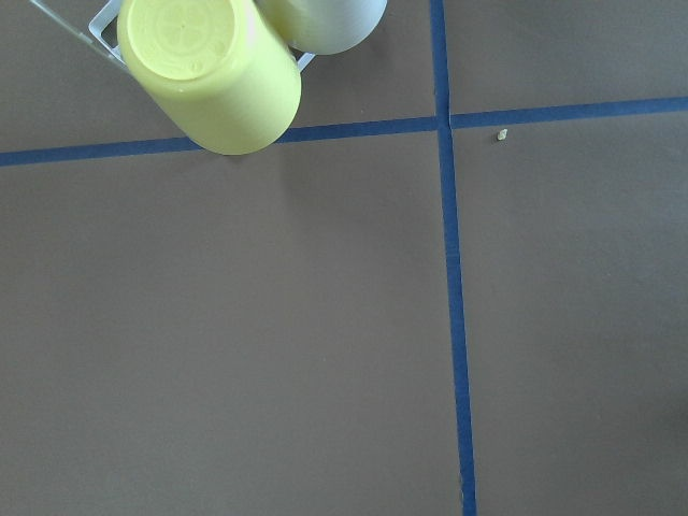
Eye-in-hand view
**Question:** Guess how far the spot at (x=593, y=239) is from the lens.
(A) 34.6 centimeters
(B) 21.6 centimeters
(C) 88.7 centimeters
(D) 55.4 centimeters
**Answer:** A

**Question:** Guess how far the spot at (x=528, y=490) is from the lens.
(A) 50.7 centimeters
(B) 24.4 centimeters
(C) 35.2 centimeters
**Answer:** C

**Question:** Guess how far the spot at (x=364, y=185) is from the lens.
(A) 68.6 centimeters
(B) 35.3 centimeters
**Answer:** B

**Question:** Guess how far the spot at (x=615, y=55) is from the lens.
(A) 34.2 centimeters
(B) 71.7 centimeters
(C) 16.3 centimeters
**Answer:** A

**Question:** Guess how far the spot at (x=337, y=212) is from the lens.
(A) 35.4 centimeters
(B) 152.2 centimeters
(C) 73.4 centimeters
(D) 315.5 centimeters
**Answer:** A

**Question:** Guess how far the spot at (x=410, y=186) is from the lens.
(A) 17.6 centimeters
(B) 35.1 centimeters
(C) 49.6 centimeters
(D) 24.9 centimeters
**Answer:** B

